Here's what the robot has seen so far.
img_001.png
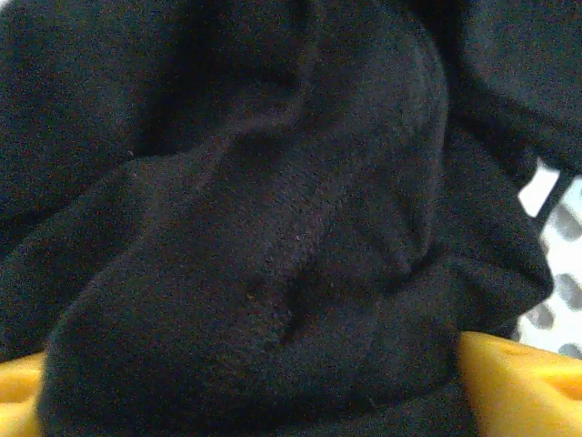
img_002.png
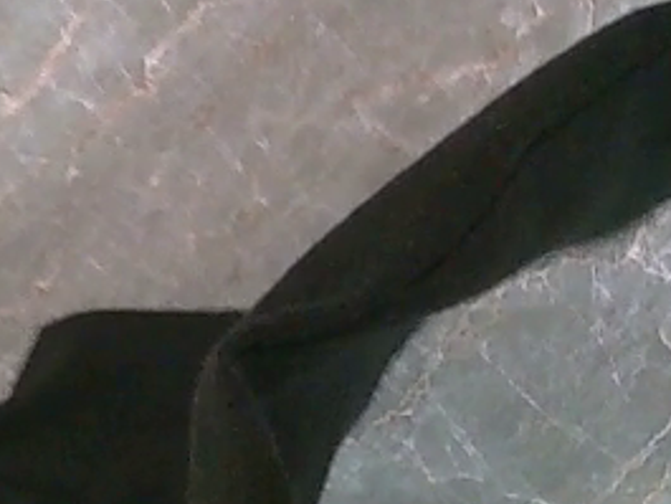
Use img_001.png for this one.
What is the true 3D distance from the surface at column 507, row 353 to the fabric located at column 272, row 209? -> 2.4 in.
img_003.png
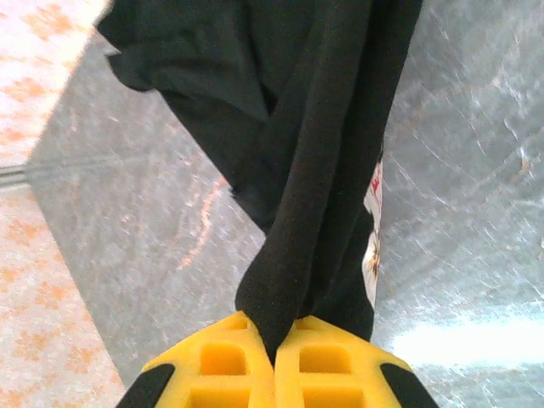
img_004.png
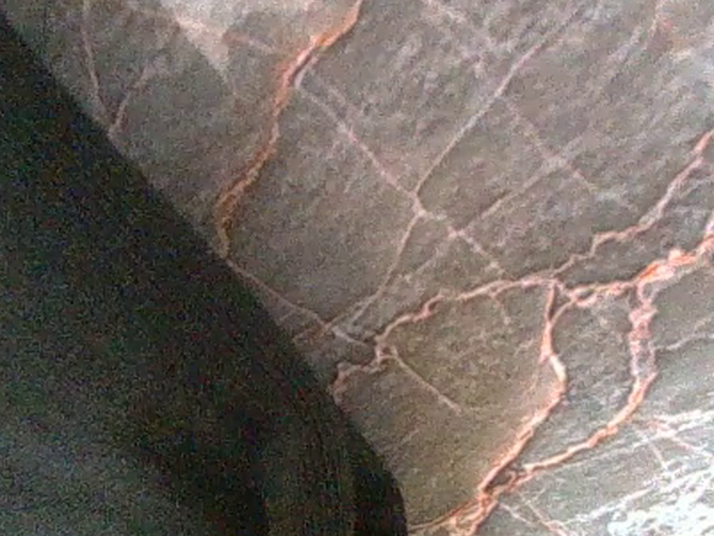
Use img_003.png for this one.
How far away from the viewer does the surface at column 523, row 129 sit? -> 7.6 in.
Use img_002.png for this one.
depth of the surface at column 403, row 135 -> 12.7 in.
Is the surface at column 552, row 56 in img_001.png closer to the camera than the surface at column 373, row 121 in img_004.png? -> No.
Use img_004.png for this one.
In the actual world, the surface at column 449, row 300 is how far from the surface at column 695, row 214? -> 0.9 in.
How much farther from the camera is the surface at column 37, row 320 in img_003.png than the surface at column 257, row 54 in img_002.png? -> 11.4 in.
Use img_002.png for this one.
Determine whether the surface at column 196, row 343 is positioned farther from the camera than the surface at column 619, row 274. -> Yes.
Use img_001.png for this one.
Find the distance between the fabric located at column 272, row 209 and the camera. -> 2.7 in.
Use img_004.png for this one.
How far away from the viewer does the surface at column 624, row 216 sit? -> 2.5 in.
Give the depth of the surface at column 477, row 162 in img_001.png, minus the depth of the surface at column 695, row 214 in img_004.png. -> 1.2 in.
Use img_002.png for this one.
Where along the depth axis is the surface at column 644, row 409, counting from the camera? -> 11.5 in.
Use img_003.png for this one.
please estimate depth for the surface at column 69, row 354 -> 25.5 in.
